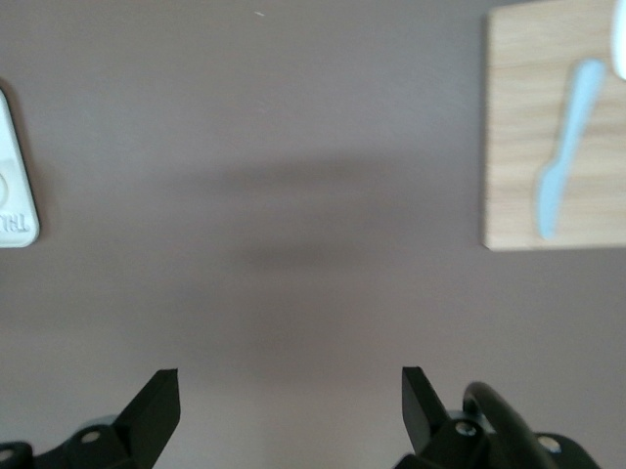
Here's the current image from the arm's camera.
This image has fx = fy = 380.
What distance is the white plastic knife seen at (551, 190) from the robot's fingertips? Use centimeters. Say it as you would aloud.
Thirty-five centimetres
